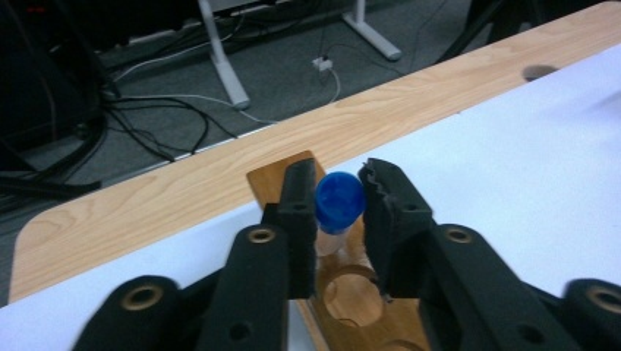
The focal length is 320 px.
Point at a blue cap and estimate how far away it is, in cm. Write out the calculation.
Position in the image: (339, 193)
Opposite edges: (340, 173), (340, 231)
Size in pixels = 231 - 173 = 58 px
Real size: about 1.7 cm
Distance = focal length * real size / size in pixels = 320 * 1.7 / 58 = 9.4 cm
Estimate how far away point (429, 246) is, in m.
0.07
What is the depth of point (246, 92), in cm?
138.9
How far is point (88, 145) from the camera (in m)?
1.20
